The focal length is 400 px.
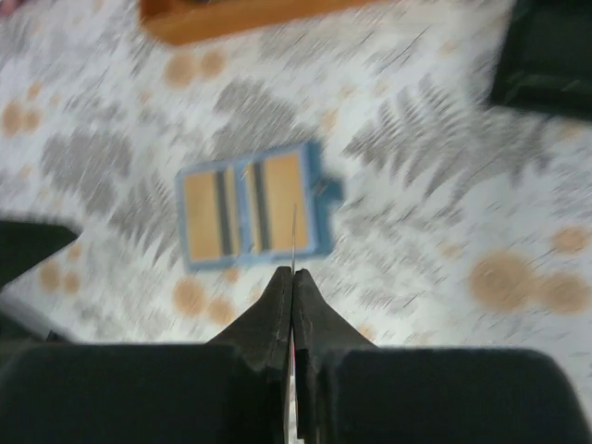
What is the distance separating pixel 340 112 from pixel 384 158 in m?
0.057

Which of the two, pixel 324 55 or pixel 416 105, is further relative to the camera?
pixel 324 55

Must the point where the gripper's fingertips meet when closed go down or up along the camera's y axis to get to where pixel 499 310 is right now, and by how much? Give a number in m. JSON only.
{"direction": "down", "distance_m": 0.047}

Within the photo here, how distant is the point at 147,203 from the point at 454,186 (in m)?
0.311

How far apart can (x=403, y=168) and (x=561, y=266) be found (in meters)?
0.135

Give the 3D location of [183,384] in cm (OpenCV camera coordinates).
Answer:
(-0.9, 1.3, 3.1)

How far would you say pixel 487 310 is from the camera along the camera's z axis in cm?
30.3

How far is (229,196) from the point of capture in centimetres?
38.3

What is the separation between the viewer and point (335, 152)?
35.3 centimetres

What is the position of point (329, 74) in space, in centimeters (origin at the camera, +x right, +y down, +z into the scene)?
(3.0, -13.1, 35.6)

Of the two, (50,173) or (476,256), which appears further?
(50,173)

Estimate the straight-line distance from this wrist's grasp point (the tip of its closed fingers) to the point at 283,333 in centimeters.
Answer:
6.4

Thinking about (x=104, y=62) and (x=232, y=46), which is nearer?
(x=232, y=46)

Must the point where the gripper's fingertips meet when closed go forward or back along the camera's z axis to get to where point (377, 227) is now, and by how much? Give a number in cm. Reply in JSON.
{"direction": "forward", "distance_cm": 18.8}

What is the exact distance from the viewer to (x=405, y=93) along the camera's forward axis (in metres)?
0.330

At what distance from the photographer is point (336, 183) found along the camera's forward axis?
0.351 metres

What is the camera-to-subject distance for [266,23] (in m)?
0.375

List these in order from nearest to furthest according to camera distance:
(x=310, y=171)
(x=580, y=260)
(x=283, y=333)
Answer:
(x=283, y=333) < (x=580, y=260) < (x=310, y=171)

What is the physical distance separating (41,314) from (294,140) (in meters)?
0.397

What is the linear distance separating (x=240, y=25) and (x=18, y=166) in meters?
0.364

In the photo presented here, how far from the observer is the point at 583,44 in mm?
269

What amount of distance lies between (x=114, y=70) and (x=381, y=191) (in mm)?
340

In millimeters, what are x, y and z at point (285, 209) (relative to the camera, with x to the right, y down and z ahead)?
(-9, -11, 358)

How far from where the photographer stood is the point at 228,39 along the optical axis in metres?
0.399

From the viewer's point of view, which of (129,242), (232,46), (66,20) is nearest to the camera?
(232,46)

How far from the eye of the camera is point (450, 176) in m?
0.315

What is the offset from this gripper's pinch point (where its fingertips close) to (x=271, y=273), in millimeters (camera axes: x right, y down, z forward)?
(-22, 28, 226)
